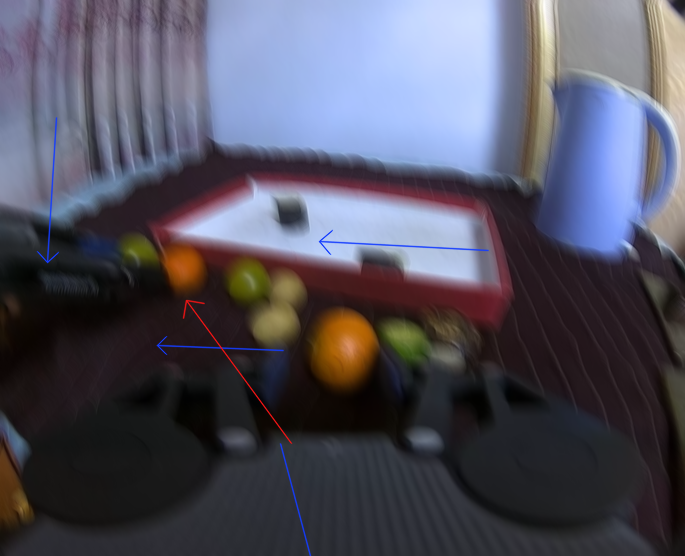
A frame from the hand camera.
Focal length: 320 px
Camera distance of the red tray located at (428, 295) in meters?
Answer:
0.213 m
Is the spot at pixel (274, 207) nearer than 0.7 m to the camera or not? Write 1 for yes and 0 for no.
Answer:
1
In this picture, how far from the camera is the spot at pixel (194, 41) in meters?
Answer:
1.010 m
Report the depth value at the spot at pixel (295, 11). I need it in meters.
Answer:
0.817 m
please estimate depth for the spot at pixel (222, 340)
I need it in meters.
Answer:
0.204 m
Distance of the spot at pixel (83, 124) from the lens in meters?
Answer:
0.723 m
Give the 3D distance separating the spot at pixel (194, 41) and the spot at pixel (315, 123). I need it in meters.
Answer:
0.728 m
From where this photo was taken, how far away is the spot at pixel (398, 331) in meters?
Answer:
0.171 m
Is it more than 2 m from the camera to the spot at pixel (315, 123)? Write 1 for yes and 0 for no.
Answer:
0
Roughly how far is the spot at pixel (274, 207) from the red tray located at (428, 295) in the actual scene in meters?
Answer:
0.265 m
